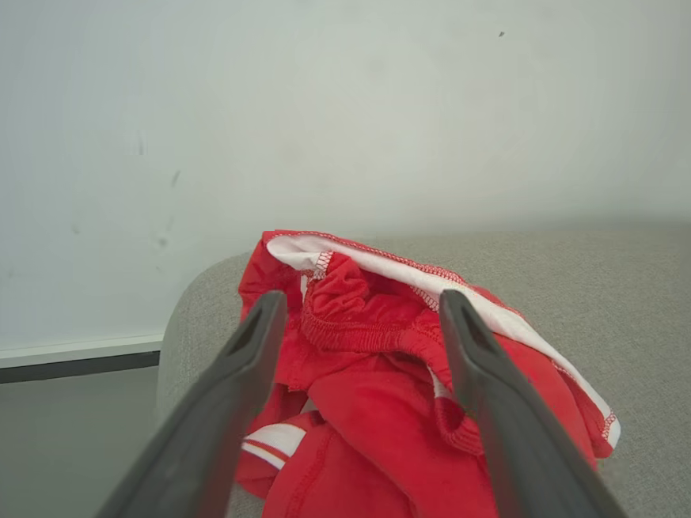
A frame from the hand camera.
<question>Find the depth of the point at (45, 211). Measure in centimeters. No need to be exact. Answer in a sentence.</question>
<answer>The range from the camera to the point at (45, 211) is 46 centimeters.</answer>
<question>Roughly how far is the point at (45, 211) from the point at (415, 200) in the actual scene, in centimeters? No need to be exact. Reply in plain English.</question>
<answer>Straight-line distance, the point at (45, 211) to the point at (415, 200): 44 centimeters.</answer>
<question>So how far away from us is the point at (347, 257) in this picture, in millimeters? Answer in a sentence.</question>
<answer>The z-distance from the camera to the point at (347, 257) is 186 millimeters.</answer>
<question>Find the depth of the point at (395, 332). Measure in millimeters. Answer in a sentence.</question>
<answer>Looking through the camera, the point at (395, 332) is about 182 millimeters away.</answer>
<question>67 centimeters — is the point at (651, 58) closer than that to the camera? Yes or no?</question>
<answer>yes</answer>
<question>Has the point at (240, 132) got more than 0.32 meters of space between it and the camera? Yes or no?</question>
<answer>yes</answer>
